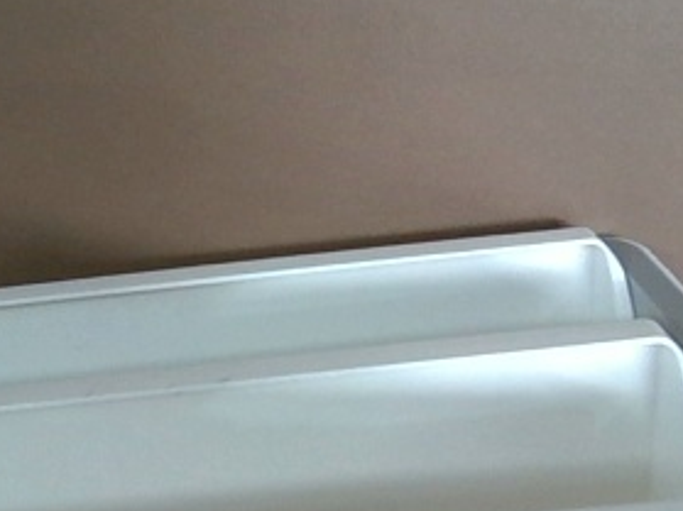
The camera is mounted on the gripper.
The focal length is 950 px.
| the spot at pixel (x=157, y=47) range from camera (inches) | 11.1 |
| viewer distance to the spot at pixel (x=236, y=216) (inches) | 11.9 |
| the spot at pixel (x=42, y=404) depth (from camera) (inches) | 9.2 |
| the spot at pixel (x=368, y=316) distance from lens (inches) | 11.5 |
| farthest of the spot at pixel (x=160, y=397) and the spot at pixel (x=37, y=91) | spot at pixel (x=37, y=91) |
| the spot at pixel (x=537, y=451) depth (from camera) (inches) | 9.3 |
